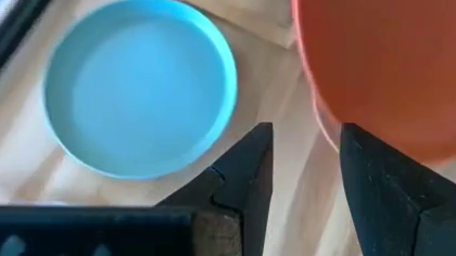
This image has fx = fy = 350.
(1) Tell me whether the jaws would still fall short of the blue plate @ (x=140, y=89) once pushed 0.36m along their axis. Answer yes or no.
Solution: no
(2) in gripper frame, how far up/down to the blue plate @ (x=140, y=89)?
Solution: 0.080m down
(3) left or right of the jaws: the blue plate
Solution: left
